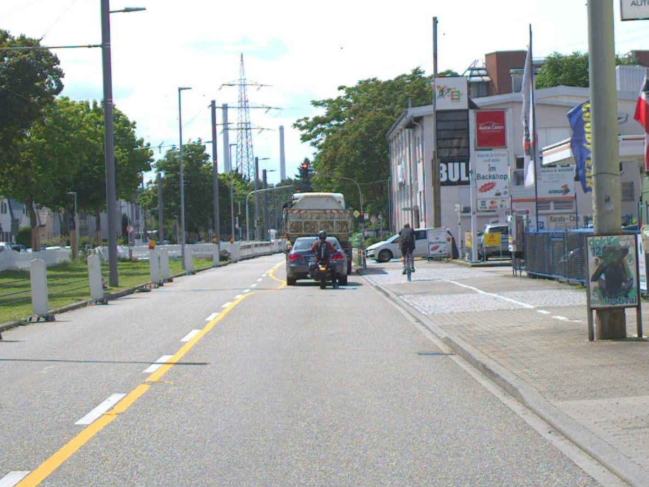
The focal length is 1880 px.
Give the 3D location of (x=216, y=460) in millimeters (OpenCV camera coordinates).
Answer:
(-709, 1419, 12399)

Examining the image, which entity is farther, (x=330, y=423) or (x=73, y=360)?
(x=73, y=360)

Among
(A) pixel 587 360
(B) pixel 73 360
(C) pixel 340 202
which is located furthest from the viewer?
(C) pixel 340 202

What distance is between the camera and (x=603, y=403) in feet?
51.9

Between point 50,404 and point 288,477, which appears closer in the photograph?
point 288,477

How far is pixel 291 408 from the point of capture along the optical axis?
16.2 m

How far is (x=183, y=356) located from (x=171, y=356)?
0.31m

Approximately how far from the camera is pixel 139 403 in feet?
55.8

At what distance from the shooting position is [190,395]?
17410 millimetres

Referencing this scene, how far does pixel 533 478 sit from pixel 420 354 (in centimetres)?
1220

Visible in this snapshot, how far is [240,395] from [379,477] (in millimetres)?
6092

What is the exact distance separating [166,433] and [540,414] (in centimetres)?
346

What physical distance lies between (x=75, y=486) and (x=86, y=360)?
39.4 ft

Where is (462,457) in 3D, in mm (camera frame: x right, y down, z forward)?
(922, 1417, 12569)

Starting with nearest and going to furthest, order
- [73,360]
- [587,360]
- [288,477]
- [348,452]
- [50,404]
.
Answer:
[288,477] → [348,452] → [50,404] → [587,360] → [73,360]

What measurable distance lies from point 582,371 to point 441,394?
1699 millimetres

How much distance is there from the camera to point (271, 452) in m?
12.8

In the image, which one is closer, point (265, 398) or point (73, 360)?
point (265, 398)

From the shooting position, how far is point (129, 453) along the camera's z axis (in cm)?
1280

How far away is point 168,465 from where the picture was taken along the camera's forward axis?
12.1 m

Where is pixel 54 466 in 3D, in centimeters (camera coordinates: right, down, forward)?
(-171, 140, 1197)

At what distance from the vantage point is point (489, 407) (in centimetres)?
1630

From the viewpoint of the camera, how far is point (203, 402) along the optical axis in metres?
16.7
